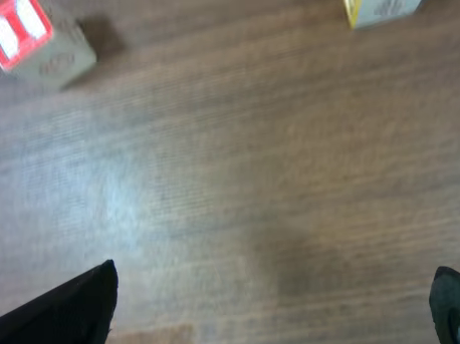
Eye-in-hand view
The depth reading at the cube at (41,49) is 146 millimeters.
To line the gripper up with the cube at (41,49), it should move 106 millimeters to the left and 57 millimeters up.
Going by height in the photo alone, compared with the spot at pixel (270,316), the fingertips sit higher.
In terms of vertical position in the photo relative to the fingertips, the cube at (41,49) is further up.
